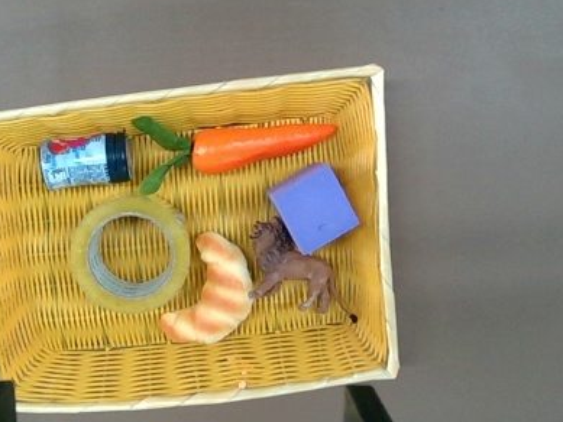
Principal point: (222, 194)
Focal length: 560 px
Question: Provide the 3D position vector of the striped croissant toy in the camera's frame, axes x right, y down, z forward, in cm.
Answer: (0.1, 10.9, 54.3)

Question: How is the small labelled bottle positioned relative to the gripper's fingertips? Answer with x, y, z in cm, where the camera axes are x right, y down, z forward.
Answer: (-10.3, -9.2, 34.8)

